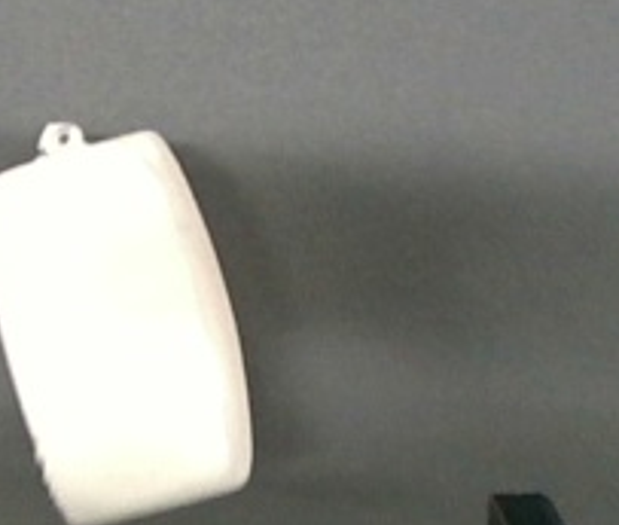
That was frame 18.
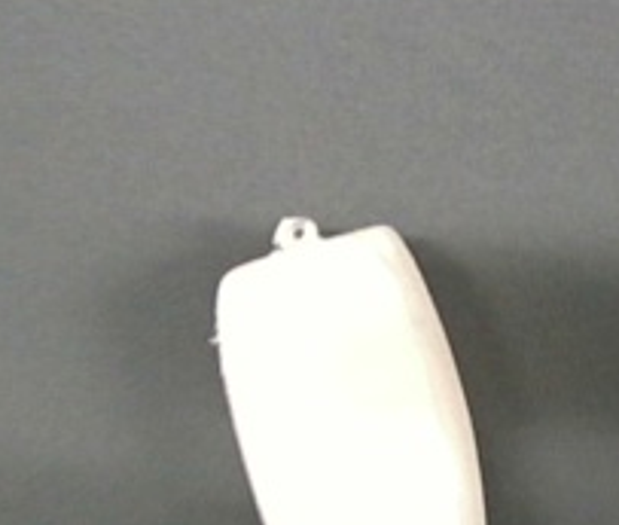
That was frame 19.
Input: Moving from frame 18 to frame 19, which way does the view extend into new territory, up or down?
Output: up
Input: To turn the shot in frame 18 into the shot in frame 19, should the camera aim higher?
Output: yes
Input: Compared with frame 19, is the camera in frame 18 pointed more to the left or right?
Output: right
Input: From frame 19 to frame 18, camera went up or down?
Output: down
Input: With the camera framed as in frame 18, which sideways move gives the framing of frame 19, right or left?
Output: left
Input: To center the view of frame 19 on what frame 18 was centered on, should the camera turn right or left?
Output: right
